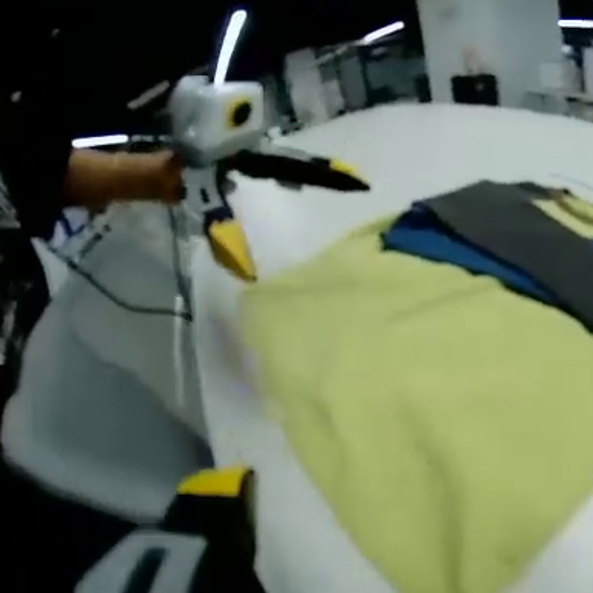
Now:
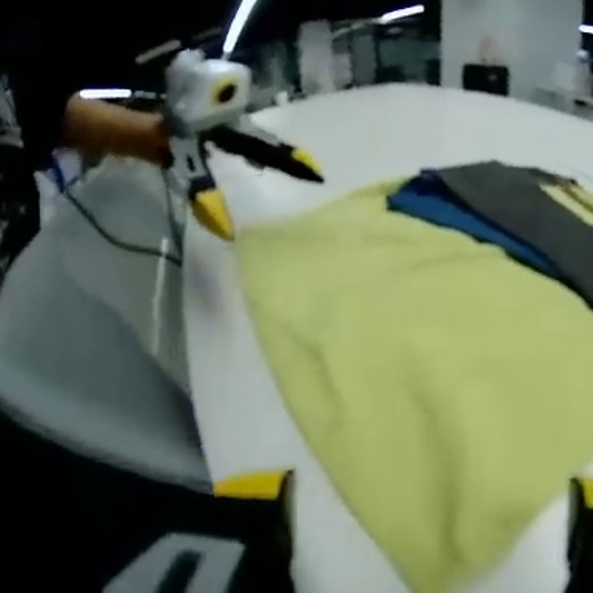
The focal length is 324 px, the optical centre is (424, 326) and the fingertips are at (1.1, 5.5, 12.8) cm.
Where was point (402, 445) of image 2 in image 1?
[406, 491]
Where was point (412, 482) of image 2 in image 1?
[417, 526]
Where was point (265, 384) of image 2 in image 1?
[277, 435]
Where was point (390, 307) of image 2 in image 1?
[389, 354]
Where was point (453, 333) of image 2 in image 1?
[451, 376]
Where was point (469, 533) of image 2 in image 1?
[473, 571]
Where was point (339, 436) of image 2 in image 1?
[346, 483]
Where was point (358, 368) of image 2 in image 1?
[360, 418]
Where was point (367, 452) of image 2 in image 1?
[373, 498]
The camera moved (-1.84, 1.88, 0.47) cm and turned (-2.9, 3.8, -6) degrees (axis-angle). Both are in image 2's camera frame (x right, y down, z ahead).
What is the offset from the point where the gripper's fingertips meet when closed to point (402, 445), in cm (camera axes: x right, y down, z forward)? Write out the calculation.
In image 1: (406, 491)
Lens distortion: too large to triangulate
Estimated depth ≈ 16.2 cm
Right of the camera ≈ -1.2 cm
Down from the camera ≈ 6.3 cm
From the fingertips = (right, down, depth) − fingertips = (-1.2, 6.3, 16.2) − (1.1, 5.5, 12.8) = (-2.3, 0.8, 3.4) cm
Between the fingers? no
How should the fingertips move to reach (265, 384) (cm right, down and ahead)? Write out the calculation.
In image 1: (277, 435)
Lens distortion: too large to triangulate
Estimated depth ≈ 18.9 cm
Right of the camera ≈ -10.3 cm
Down from the camera ≈ 3.7 cm
From the fingertips = (right, down, depth) − fingertips = (-10.3, 3.7, 18.9) − (1.1, 5.5, 12.8) = (-11.4, -1.8, 6.1) cm
Between the fingers? no
